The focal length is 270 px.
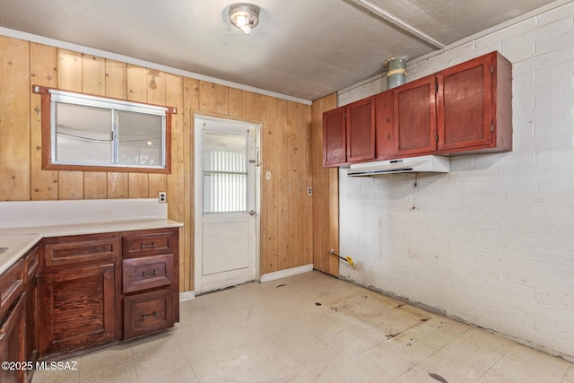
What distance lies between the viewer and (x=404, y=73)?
113 inches

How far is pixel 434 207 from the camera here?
277cm

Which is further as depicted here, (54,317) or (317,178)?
(317,178)

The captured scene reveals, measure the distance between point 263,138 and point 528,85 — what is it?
2772 millimetres

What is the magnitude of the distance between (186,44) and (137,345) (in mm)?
2676

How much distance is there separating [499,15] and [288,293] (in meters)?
3.33

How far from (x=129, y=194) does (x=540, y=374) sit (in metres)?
3.68

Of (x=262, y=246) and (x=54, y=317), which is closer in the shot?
(x=54, y=317)

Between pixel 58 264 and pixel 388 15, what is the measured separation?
3.13 m

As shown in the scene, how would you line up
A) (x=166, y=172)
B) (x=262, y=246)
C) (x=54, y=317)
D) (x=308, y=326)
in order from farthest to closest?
(x=262, y=246), (x=166, y=172), (x=308, y=326), (x=54, y=317)

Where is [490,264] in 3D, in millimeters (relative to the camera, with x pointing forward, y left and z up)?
(2367, -1768, -632)

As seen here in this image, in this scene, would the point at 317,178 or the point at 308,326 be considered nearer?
the point at 308,326

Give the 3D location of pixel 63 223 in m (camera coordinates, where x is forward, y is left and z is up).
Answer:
(2.42, 1.99, -0.29)

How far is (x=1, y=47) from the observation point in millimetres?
2309

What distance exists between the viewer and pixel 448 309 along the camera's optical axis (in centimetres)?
265

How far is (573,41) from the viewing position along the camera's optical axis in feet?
6.42

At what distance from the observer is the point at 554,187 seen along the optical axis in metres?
2.04

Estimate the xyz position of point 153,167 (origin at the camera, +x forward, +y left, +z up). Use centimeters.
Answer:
(295, 144, 26)

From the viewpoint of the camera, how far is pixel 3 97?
2.31m

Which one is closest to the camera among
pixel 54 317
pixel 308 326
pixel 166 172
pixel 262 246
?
pixel 54 317

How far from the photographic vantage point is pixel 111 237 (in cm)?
216

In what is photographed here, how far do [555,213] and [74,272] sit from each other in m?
3.62

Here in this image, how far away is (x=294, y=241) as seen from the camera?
13.5 feet
